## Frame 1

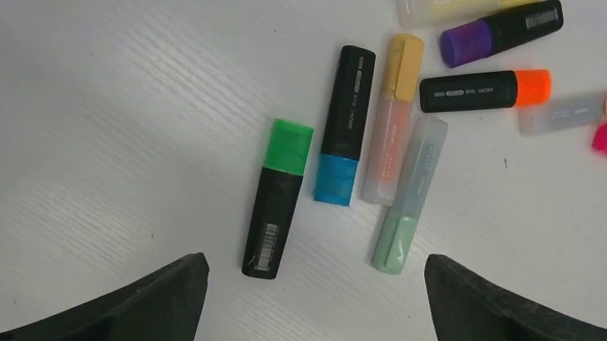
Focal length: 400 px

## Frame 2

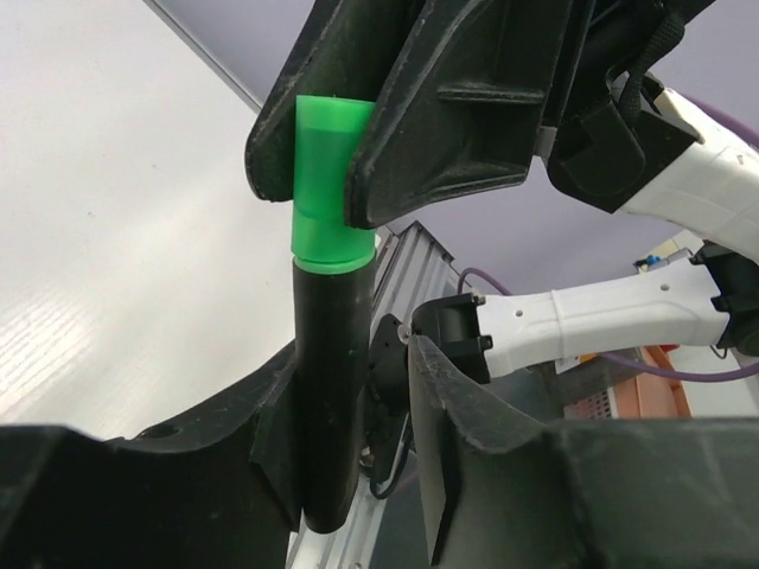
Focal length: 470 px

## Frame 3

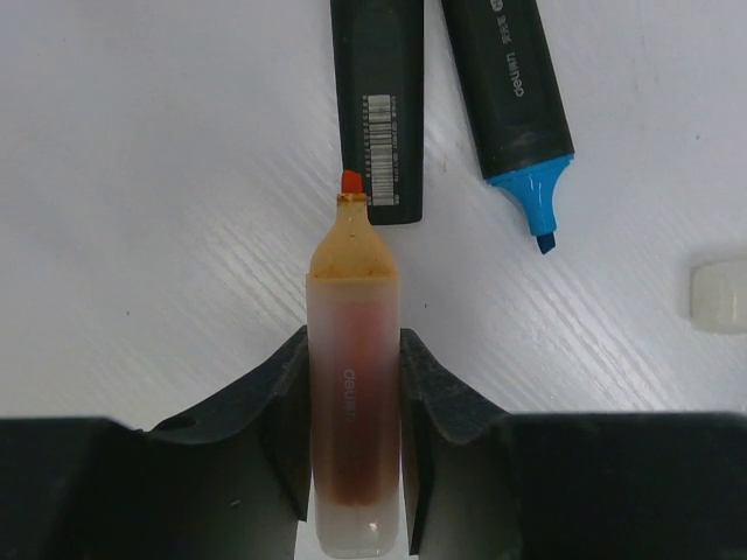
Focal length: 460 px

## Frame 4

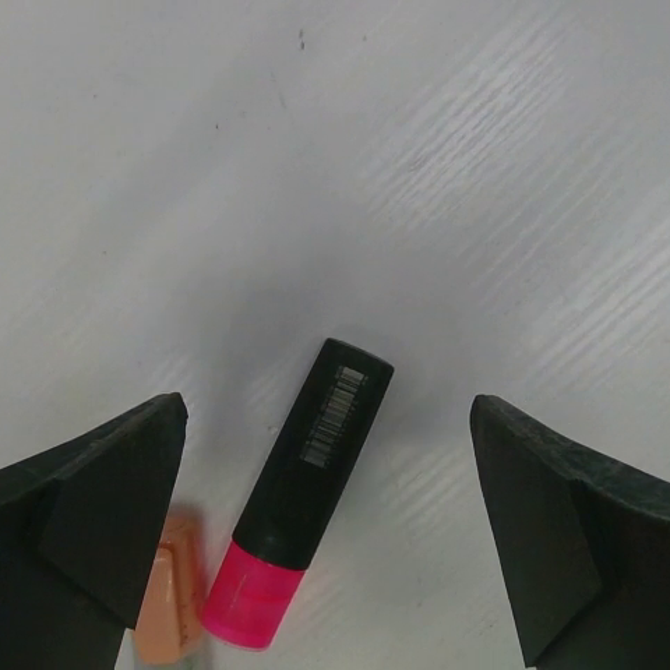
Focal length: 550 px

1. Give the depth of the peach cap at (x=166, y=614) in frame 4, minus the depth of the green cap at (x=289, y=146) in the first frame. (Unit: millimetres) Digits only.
-80
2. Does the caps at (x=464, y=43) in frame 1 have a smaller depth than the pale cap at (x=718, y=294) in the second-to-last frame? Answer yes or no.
no
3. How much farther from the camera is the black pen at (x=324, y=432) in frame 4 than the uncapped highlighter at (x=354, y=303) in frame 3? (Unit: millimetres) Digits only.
51
